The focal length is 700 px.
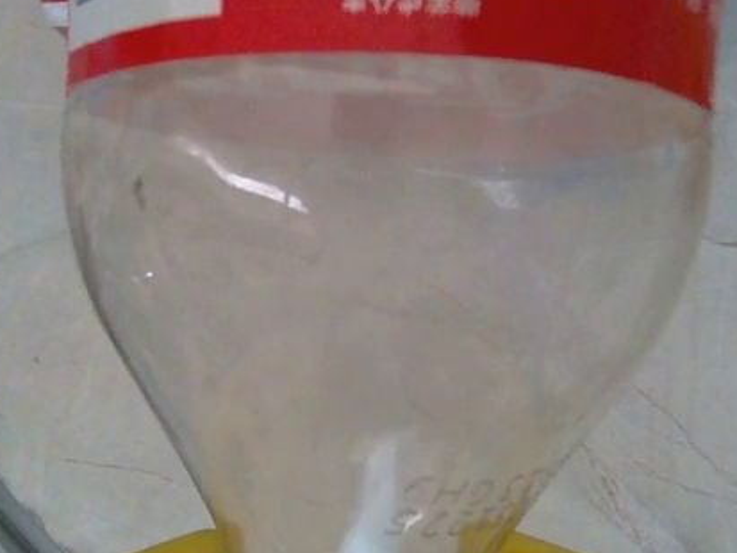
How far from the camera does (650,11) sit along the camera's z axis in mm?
70

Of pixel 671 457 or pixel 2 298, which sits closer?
pixel 671 457

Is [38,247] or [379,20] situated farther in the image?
[38,247]

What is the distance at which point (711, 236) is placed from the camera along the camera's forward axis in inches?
9.55

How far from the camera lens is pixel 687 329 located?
23.4 centimetres

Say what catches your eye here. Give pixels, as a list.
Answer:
- red-labelled bottle [389,282]

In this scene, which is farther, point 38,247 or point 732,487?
point 38,247

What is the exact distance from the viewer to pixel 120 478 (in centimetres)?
29.3

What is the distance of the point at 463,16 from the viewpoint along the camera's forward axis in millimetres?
66

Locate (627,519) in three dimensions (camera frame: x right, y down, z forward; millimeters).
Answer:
(81, 76, 219)

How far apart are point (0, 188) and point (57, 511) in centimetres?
19.8

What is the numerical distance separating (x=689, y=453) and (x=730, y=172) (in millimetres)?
99

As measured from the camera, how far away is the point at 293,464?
0.238ft

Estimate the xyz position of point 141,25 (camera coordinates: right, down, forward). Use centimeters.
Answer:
(-2.2, -2.5, 6.9)

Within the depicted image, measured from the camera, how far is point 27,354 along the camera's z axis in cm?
34.0

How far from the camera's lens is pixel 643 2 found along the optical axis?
0.229 ft
